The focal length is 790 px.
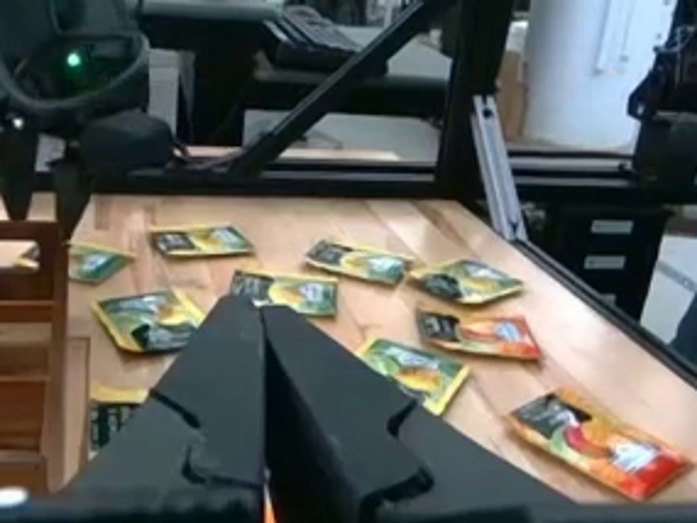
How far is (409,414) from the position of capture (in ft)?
0.25

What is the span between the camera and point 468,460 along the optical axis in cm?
6.9

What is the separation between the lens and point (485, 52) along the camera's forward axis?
2.388 ft

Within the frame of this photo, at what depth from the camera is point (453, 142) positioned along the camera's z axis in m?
0.76

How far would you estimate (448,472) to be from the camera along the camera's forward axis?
0.07 meters

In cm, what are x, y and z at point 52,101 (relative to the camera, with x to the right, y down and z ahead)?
(-16.2, -8.7, 40.9)

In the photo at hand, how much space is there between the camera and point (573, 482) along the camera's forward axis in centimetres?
41.8

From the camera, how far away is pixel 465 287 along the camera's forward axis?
0.60 m

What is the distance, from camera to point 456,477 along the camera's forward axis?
0.07 metres

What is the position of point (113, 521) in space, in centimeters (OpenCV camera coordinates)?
(-1.1, 1.2, 3.6)

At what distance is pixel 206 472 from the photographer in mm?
62
